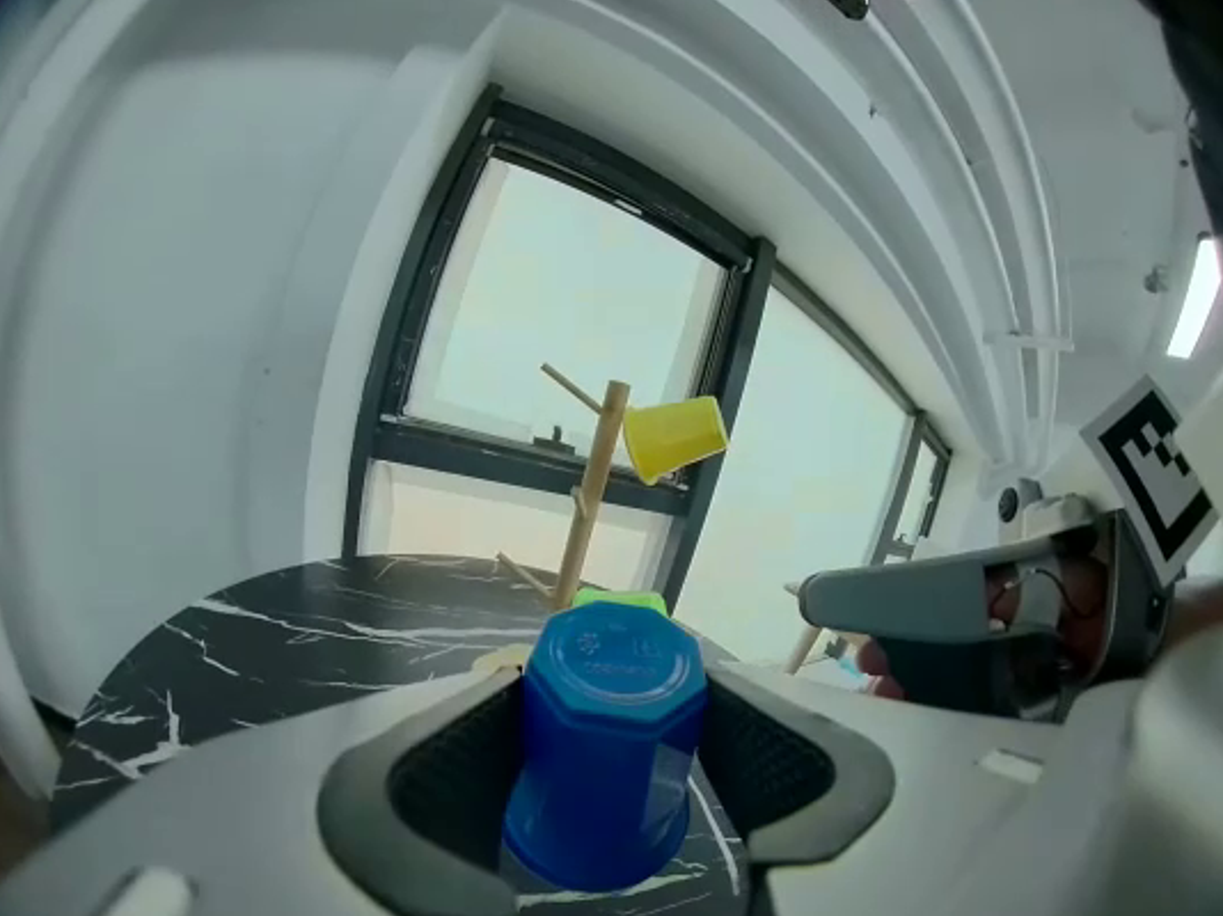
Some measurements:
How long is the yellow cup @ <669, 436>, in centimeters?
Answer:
7.9 centimetres
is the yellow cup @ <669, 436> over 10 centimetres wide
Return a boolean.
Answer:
false
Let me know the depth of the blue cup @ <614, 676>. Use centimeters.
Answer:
9.4 centimetres
